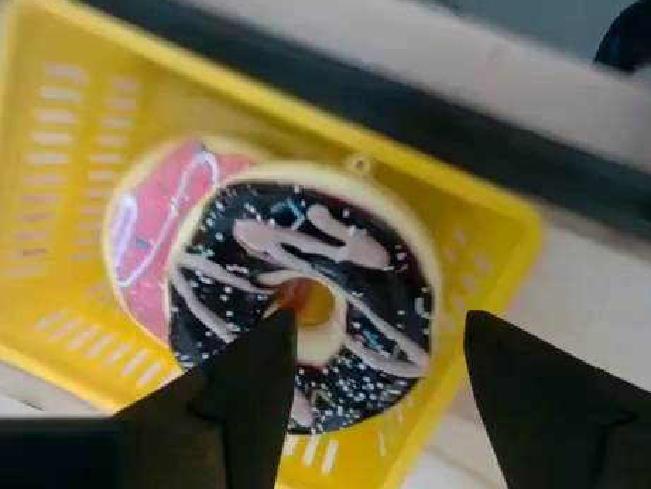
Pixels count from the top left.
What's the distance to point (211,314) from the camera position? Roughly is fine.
around 127 millimeters

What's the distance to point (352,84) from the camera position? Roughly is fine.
around 148 millimeters

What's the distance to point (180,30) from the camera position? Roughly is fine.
around 155 millimeters

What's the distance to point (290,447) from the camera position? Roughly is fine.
around 147 millimeters

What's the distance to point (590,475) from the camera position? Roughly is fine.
around 60 millimeters

